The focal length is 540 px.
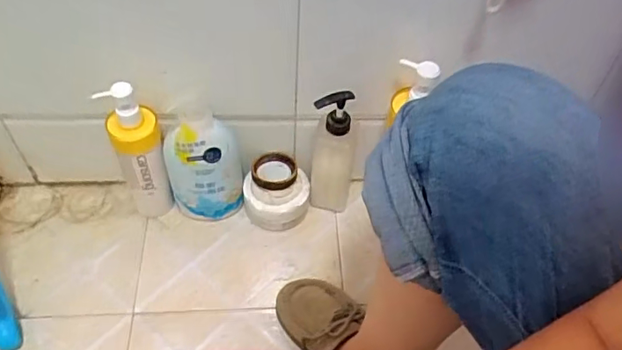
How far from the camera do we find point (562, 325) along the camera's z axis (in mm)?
330

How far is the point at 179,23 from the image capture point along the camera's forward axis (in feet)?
2.92

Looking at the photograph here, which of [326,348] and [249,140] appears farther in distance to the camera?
[249,140]

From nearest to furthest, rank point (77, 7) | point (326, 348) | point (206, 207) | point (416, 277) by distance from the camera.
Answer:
point (416, 277), point (326, 348), point (77, 7), point (206, 207)

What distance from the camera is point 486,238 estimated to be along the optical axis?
37.5 centimetres

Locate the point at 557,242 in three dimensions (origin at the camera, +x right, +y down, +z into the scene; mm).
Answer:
(166, 45, 356)

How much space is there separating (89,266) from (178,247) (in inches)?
5.33

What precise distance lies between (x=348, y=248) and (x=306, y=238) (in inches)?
2.82

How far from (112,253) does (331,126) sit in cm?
39.8

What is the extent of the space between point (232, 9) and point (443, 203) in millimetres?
596

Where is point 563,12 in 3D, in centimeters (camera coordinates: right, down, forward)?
(31.6, -20.2, 67.3)

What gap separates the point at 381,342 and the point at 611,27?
0.51m

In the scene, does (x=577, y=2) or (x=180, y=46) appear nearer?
(x=577, y=2)

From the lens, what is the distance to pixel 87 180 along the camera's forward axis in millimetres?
962

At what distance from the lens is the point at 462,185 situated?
0.38 m

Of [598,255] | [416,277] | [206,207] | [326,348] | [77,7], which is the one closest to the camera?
[598,255]

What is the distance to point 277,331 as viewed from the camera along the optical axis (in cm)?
79.1

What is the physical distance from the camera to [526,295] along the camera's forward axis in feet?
1.21

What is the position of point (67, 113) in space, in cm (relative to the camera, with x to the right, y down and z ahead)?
(-36.8, -9.3, 83.7)

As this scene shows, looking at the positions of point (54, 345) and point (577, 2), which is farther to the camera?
point (54, 345)

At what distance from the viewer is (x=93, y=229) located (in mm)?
892

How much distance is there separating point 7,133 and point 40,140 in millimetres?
45

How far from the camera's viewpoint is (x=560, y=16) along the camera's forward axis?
677 mm
